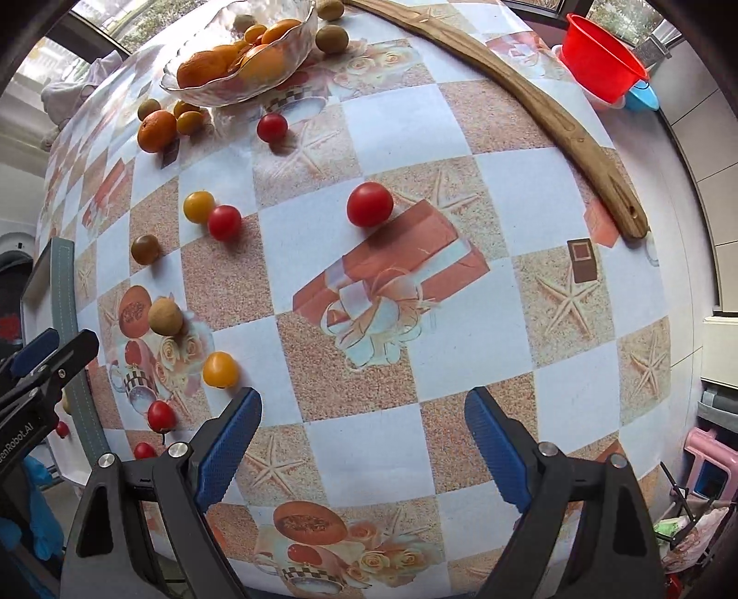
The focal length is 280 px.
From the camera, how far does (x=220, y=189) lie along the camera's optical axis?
0.159 meters

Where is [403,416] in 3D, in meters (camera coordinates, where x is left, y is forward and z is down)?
(-0.022, 0.144, 0.055)

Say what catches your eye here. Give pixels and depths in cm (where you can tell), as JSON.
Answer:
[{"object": "orange-yellow tomato", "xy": [220, 369], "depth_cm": 14.3}, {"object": "tan round fruit", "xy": [165, 316], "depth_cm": 14.6}, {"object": "yellow cherry tomato", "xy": [199, 206], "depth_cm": 14.4}, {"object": "red plastic bowl", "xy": [600, 58]}, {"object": "long curved wooden board", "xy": [531, 102], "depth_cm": 11.8}, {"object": "red cherry tomato", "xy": [369, 204], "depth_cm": 12.8}]

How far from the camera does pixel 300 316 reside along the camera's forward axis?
15.1cm

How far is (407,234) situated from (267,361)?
0.343ft

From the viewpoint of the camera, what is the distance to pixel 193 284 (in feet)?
0.534

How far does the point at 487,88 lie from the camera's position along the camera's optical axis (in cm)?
13.3

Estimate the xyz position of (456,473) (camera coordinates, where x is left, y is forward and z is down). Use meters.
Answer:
(-0.055, 0.139, 0.092)

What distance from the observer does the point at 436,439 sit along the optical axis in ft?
0.465

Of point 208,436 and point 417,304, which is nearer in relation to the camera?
point 208,436

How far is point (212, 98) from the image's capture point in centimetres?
12.9

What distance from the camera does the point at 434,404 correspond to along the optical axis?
0.142 m

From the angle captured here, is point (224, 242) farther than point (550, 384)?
Yes

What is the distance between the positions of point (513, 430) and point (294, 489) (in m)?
0.141

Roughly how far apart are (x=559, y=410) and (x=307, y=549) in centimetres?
19.2

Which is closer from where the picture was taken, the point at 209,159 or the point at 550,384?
the point at 550,384

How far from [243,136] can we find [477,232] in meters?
0.167

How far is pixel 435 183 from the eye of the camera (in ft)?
0.461
